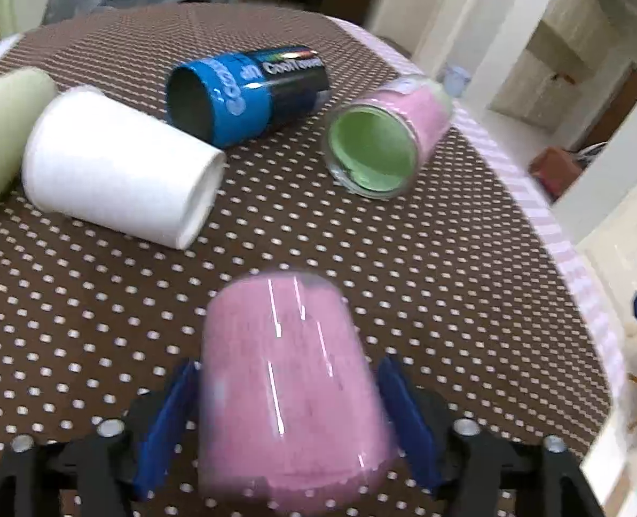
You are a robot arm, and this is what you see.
| measured depth of the pink cup at x=292, y=396 | 0.084 meters |
| depth of the spot at pixel x=319, y=218 | 0.186 meters |
| range to the spot at pixel x=409, y=12 | 2.889 meters |
| the spot at pixel x=166, y=512 camera range | 0.082 meters |
| the spot at pixel x=466, y=388 observed depth | 0.151 meters |
